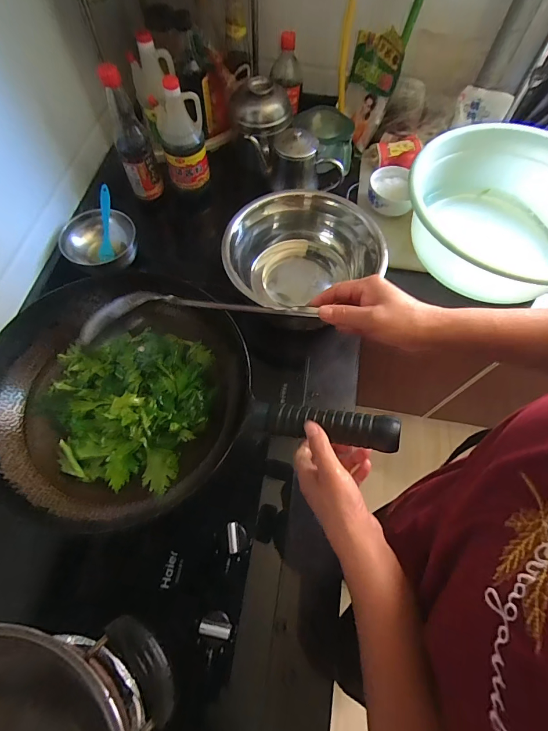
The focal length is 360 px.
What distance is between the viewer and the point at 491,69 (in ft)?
2.535

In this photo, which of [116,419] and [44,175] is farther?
[44,175]

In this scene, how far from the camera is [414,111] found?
2.708 feet

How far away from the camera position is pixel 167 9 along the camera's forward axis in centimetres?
73.9

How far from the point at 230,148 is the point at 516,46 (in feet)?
2.068

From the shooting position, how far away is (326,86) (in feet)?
2.981

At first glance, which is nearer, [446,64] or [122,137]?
[122,137]

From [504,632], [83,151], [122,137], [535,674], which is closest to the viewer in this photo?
[535,674]

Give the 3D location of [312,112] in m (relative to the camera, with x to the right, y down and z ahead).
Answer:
(0.088, -0.575, 0.809)

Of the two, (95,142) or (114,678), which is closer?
(114,678)

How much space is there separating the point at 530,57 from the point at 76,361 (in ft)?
3.653

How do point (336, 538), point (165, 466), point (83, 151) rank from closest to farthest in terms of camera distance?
point (336, 538)
point (165, 466)
point (83, 151)

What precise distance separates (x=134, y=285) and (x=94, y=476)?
1.300 ft

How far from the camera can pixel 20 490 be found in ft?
1.339

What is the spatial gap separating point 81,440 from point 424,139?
95.2cm

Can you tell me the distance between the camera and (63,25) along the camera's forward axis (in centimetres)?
60.1

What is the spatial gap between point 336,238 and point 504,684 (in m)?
0.615

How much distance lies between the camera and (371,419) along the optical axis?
1.192 ft

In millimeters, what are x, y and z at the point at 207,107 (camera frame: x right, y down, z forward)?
(-150, -580, 800)

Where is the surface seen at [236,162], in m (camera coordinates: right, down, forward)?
(-0.085, -0.459, 0.808)

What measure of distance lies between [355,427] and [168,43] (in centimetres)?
83.5

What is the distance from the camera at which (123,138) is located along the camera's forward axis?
2.181ft

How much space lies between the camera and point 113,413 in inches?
18.51
